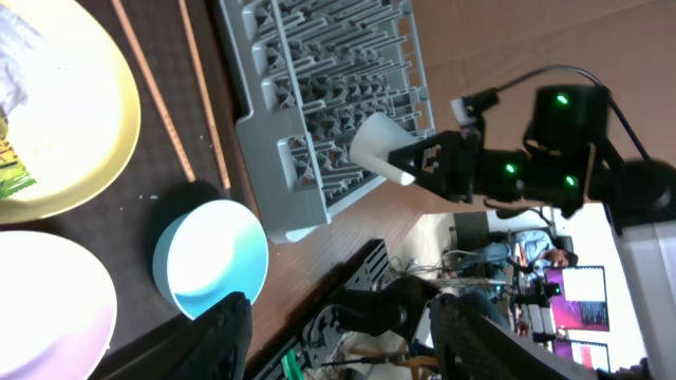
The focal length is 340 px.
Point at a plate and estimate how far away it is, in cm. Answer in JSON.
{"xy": [76, 125], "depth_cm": 27.8}
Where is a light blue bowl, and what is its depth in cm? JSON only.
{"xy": [209, 259], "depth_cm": 37.2}
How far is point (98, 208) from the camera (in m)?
0.287
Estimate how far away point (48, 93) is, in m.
0.264
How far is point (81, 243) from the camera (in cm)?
27.5
